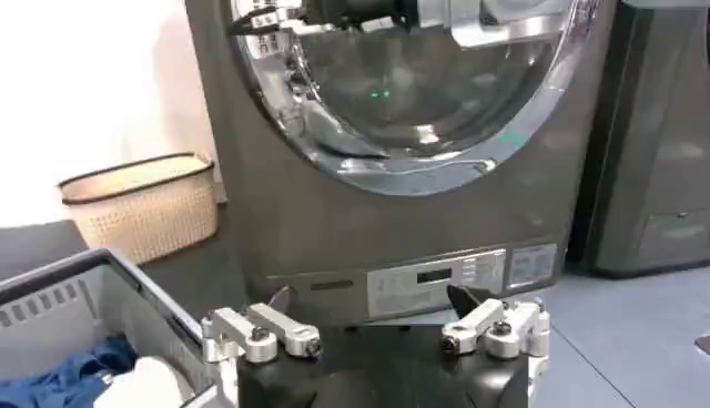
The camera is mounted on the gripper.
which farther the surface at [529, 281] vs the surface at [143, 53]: the surface at [143, 53]
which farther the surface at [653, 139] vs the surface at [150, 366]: the surface at [653, 139]
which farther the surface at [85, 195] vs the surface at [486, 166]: the surface at [85, 195]
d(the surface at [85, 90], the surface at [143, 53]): 232 mm
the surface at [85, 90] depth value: 1234 mm
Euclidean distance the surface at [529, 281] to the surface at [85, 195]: 1187 mm
